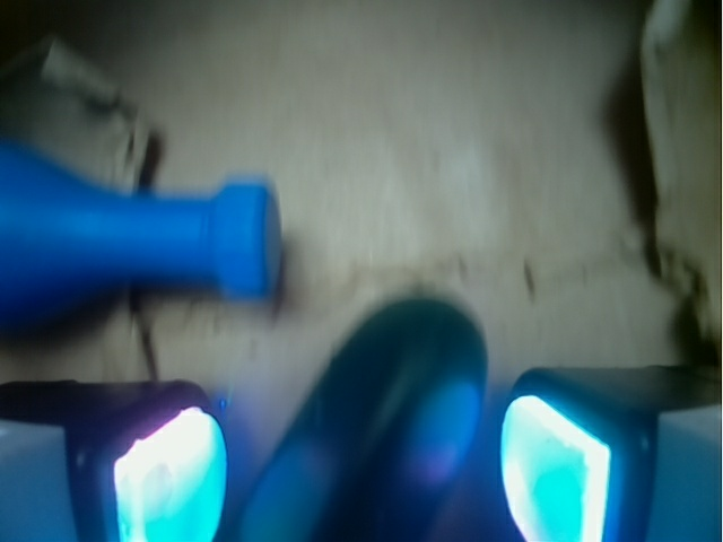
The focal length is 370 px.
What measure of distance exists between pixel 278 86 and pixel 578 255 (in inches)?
2.73

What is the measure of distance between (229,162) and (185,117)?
0.014 meters

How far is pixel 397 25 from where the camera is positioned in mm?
77

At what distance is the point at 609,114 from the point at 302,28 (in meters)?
0.068

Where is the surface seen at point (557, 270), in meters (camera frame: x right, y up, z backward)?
(0.042, 0.001, -0.071)

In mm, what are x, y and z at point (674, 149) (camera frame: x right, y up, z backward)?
(66, 25, -67)

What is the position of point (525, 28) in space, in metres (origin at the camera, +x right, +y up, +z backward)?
(0.040, 0.055, -0.078)

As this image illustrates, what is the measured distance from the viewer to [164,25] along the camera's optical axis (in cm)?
7.6

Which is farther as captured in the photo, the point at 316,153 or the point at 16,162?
the point at 316,153

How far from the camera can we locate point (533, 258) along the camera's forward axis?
0.234ft

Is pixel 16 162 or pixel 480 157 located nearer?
pixel 16 162

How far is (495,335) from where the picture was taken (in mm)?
69

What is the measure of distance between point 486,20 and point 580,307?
64mm

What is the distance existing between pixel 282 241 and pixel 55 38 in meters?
0.070

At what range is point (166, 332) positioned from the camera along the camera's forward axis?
0.069 m

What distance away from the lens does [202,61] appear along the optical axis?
0.249ft

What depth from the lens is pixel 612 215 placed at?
72mm

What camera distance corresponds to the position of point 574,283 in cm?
7.0

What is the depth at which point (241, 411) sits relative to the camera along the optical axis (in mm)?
67

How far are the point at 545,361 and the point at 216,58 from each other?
0.296 feet

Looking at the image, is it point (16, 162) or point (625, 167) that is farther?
point (625, 167)
